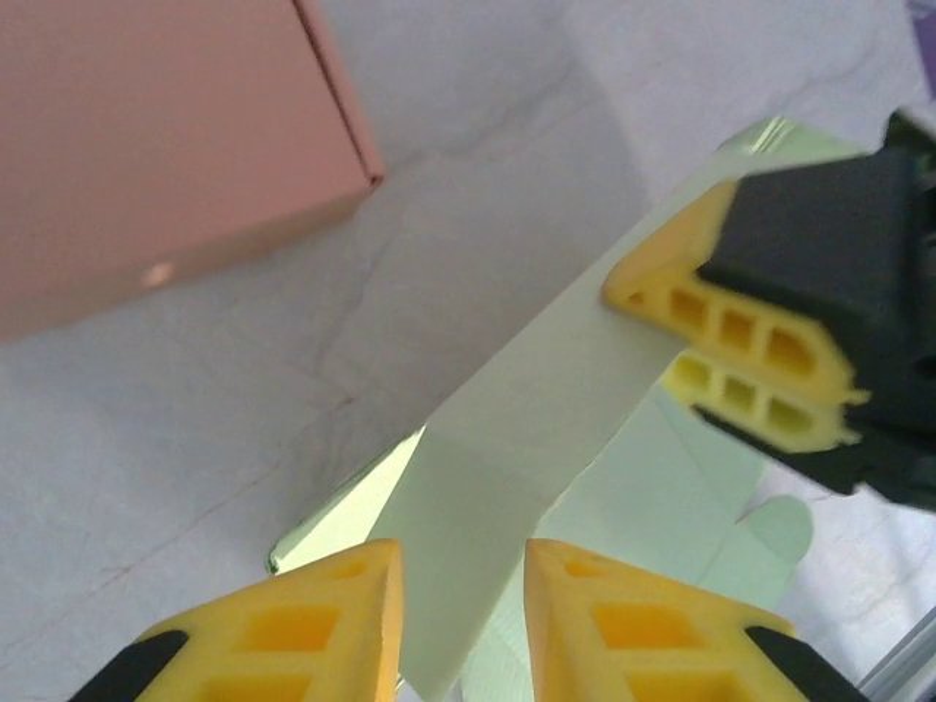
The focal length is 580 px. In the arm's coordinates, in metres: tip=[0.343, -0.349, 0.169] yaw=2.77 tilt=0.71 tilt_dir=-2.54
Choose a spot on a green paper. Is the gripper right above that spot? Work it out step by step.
Green paper: pixel (490, 483)
Spot straight below the gripper: (384, 528)
Gap right in the picture ≈ 0.016 m
Gap up in the picture ≈ 0.011 m
Picture right, in the arm's axes = (cos(yaw), sin(yaw)) = (cos(2.77), sin(2.77)) = (-0.932, 0.363)
Picture up, in the arm's axes = (-sin(yaw), cos(yaw)) = (-0.363, -0.932)
Move = gap right × picture right + gap up × picture up = 0.016 × (-0.932, 0.363) + 0.011 × (-0.363, -0.932) = (-0.019, -0.004) m
Goal = tip + move = (0.343, -0.349) + (-0.019, -0.004) = (0.324, -0.353) m
Distance to move = √((-0.019)² + (-0.004)²) = 0.019 m
Lined up (within 0.02 m)? 0.019 < 0.02, so yes
